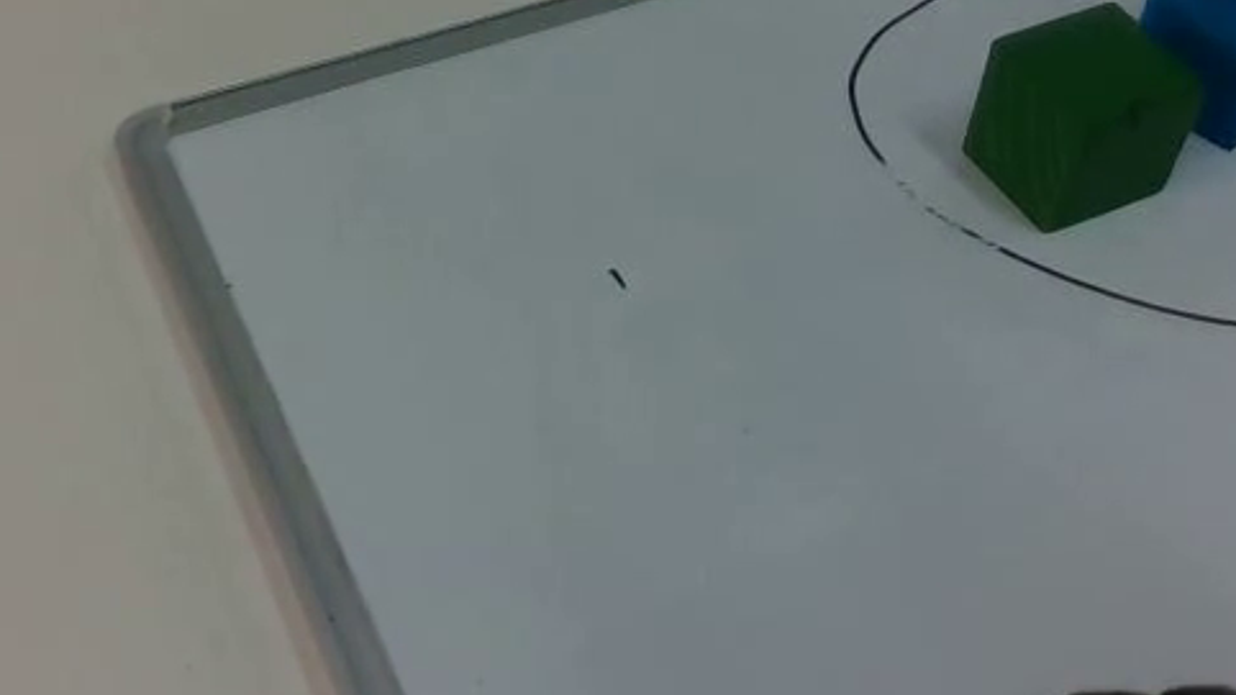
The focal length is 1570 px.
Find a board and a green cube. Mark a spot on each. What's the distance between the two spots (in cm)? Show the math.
Board: pixel (726, 480), depth ~ 46.8 cm
Green cube: pixel (1085, 108), depth ~ 50.1 cm
Difference across the image ~ 16.4 cm
Depth difference = 50.1 - 46.8 = 3.3 cm
Straight-line distance = sqrt(difference across the image**2 + depth difference**2) = sqrt(16.4**2 + 3.3**2) = 16.7 cm
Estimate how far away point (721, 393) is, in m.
0.491
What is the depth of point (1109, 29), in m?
0.525
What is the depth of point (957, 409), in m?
0.486
